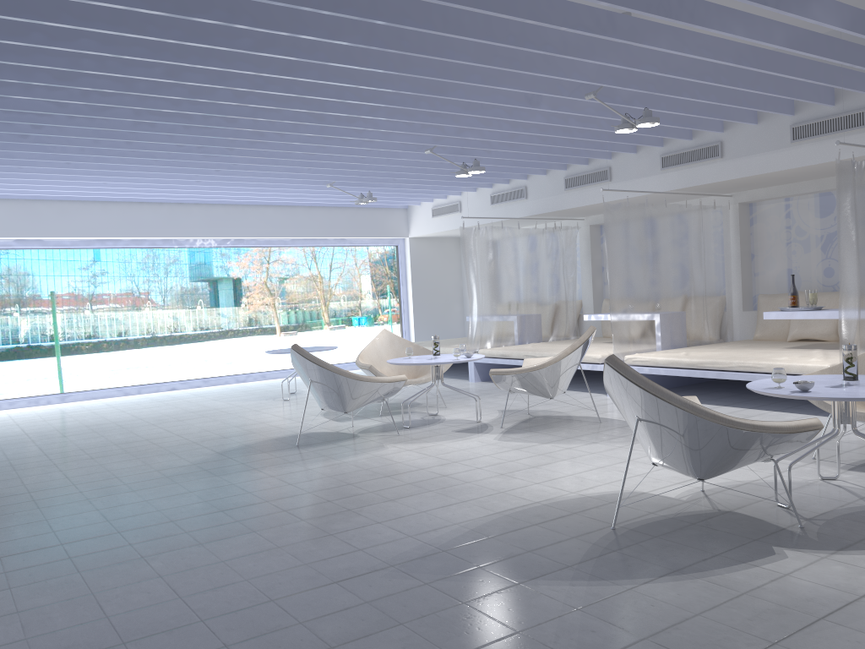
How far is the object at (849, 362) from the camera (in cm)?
349.6
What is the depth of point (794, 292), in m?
6.617
